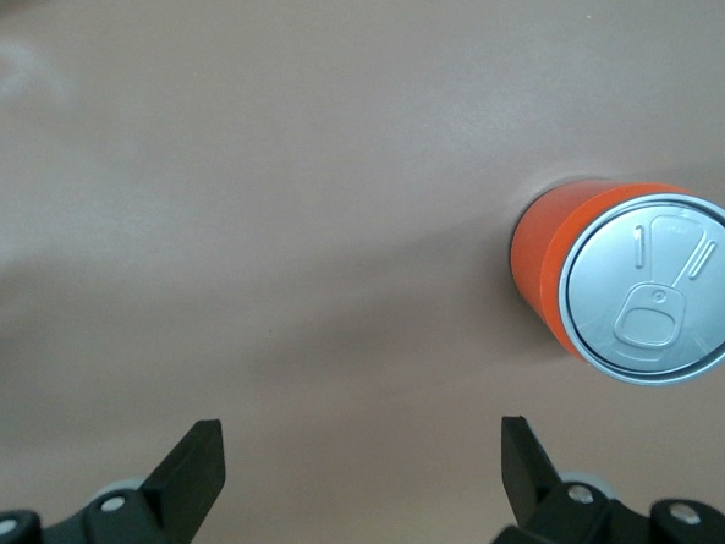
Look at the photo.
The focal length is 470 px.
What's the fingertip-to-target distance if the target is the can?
about 32.3 centimetres

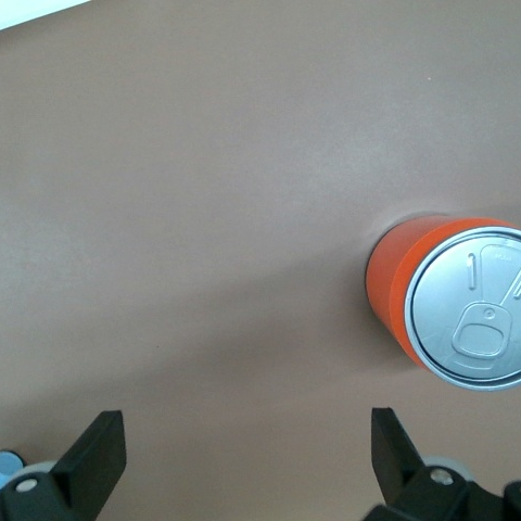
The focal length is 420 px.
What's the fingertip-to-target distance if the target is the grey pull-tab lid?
about 33.5 centimetres

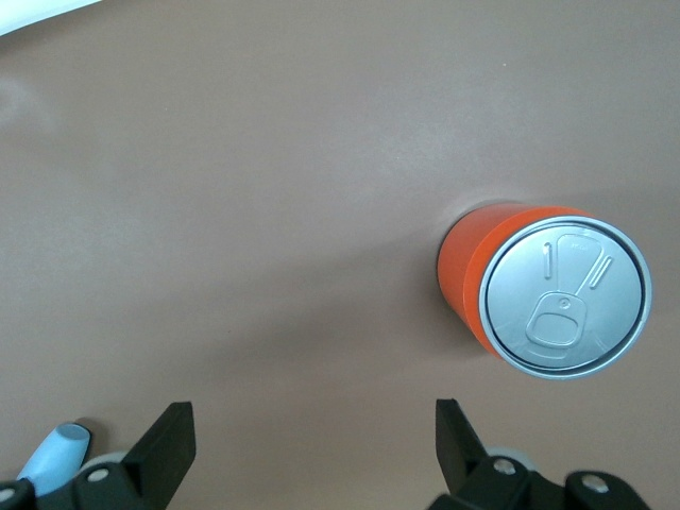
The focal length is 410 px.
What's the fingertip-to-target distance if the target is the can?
about 32.2 centimetres

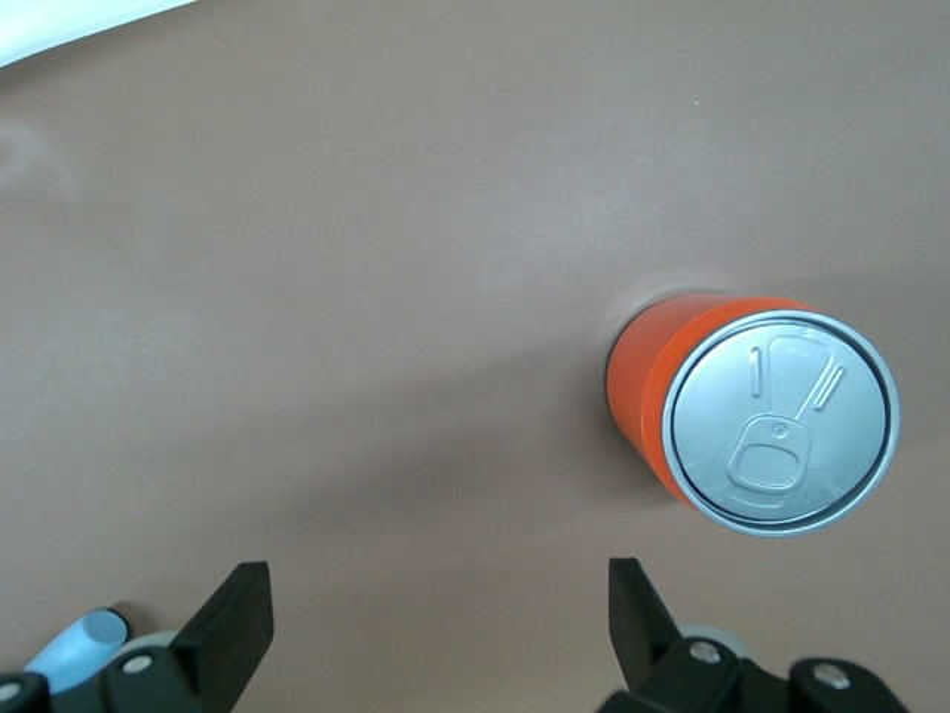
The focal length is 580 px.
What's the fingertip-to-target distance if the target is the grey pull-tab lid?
about 33.6 centimetres

